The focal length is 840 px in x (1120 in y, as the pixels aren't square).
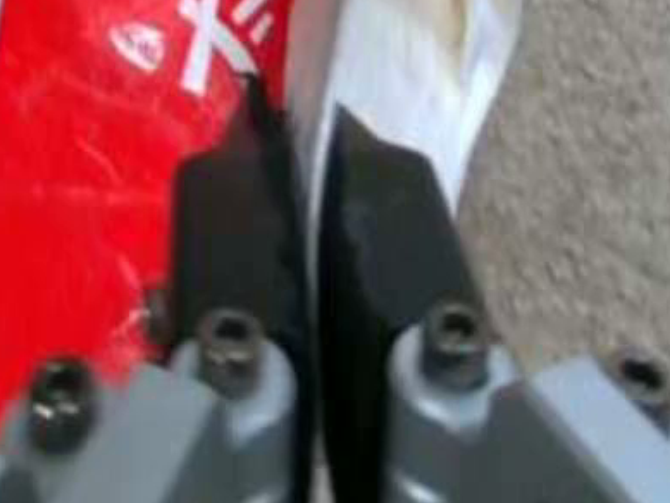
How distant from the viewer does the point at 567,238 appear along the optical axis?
0.679 ft

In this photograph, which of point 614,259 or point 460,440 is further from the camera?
point 614,259

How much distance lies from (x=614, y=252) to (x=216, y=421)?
5.87 inches

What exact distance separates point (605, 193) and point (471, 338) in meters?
0.130

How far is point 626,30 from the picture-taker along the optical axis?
23.1cm

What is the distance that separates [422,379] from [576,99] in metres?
0.144

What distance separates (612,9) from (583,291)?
0.065 m

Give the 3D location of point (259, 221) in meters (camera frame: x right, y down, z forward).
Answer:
(-0.010, -0.003, 0.109)

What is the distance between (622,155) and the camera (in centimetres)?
21.8

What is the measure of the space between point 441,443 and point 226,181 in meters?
0.041

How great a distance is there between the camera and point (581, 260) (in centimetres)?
20.6

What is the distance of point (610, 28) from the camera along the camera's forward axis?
230mm

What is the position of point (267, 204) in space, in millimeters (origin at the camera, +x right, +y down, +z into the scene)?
(-9, -5, 111)

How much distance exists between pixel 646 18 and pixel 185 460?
0.196 meters

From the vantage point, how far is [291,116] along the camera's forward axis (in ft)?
0.421

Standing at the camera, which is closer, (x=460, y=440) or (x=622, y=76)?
(x=460, y=440)

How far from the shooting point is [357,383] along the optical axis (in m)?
0.103

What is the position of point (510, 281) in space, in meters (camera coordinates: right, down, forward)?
(0.039, 0.005, 0.199)

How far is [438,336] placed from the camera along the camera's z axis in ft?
0.306

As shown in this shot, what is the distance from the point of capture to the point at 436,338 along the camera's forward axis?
9.3 cm
